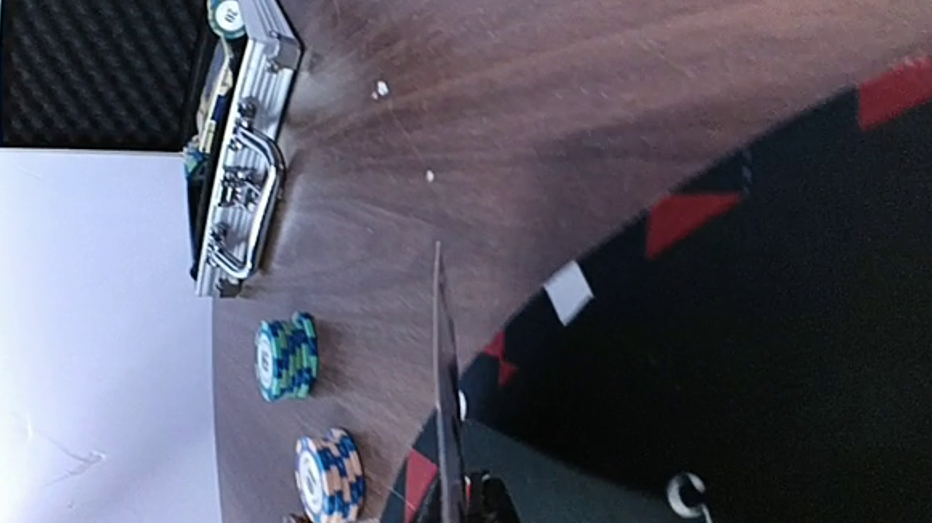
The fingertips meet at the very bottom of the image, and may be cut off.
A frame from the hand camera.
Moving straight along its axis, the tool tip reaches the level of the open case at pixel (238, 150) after 24 cm.
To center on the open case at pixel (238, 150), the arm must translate left.
